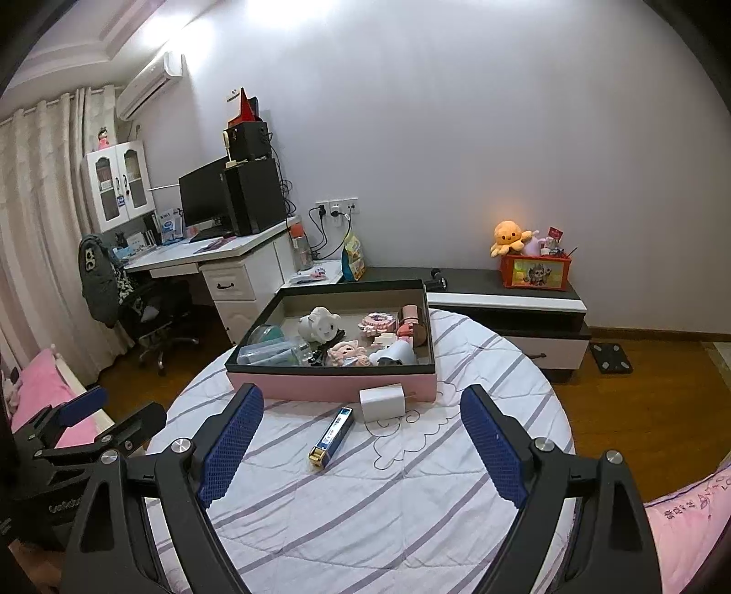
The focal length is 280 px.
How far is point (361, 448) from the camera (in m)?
0.285
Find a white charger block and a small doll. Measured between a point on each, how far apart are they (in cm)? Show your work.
White charger block: pixel (381, 403), depth ≈ 30.2 cm
Small doll: pixel (347, 352), depth ≈ 37.0 cm
Difference in the image plane ≈ 6.3 cm
Depth difference = 37.0 - 30.2 = 6.8 cm
Total distance = √(difference in the image plane² + depth difference²) = √(6.3² + 6.8²) = 9.3 cm
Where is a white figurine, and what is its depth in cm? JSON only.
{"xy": [320, 324], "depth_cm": 41.9}
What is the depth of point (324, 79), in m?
1.066
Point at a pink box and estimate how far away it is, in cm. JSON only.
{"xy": [329, 386], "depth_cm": 33.6}
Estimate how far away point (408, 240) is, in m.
1.413
